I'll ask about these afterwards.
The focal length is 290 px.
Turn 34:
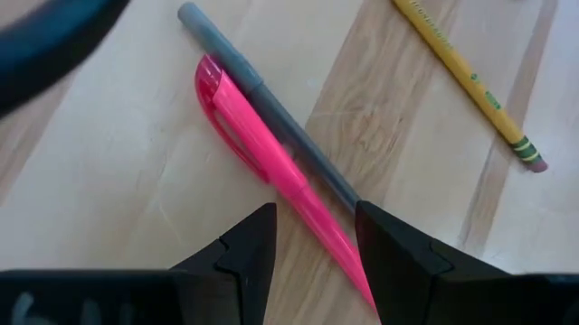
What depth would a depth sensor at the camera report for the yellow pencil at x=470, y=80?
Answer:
About 0.140 m.
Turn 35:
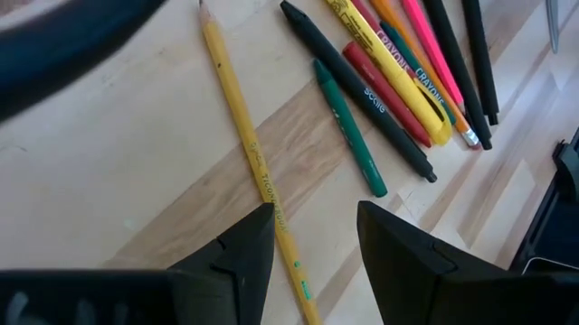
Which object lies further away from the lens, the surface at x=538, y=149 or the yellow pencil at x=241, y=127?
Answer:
The surface at x=538, y=149.
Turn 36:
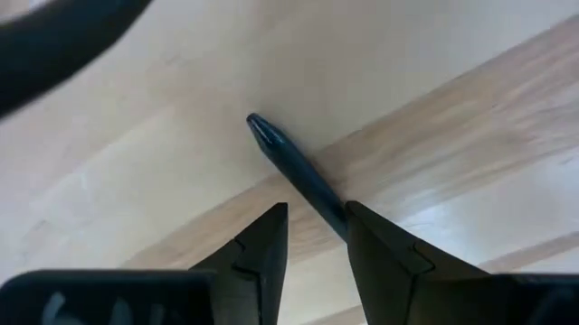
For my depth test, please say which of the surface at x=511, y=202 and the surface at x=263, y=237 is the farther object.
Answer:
The surface at x=511, y=202.
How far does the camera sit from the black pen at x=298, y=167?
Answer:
About 0.103 m.
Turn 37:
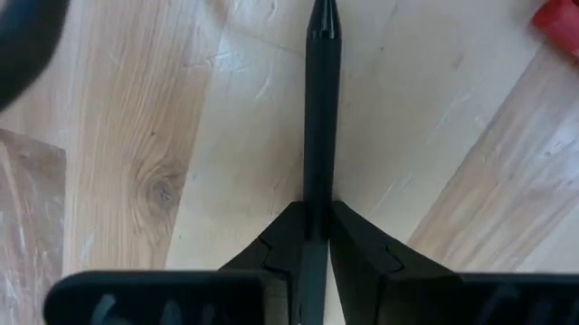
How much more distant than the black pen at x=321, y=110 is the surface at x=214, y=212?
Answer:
About 0.023 m.
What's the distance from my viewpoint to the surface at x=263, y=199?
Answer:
About 0.096 m.
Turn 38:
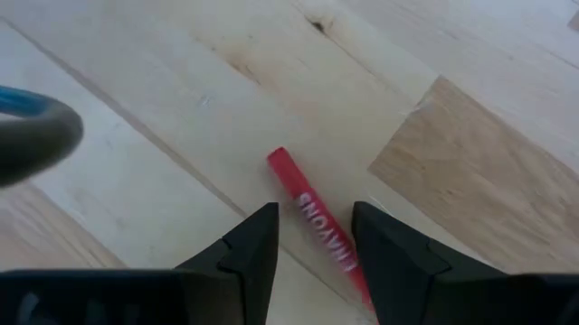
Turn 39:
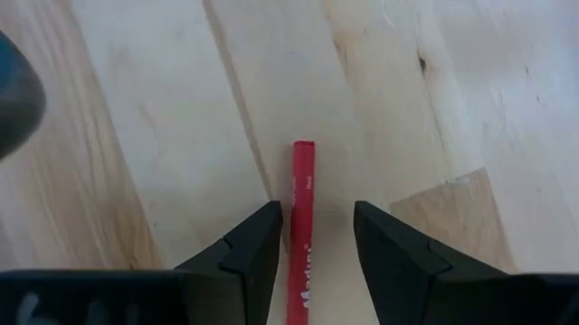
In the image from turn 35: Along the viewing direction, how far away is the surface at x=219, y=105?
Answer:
About 0.135 m.
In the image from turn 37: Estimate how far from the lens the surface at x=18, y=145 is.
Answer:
About 0.096 m.
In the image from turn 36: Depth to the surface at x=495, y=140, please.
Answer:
About 0.102 m.
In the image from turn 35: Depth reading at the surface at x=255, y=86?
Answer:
About 0.143 m.
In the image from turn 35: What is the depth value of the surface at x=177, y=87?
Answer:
About 0.126 m.
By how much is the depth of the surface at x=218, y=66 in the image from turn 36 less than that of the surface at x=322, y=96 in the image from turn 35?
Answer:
0.069 m.
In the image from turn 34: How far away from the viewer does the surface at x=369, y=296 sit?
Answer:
About 0.123 m.
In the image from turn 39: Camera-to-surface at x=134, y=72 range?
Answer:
About 0.086 m.
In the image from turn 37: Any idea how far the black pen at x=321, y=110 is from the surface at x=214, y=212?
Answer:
About 0.052 m.
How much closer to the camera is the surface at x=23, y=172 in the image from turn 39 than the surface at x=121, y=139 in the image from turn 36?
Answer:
0.024 m.
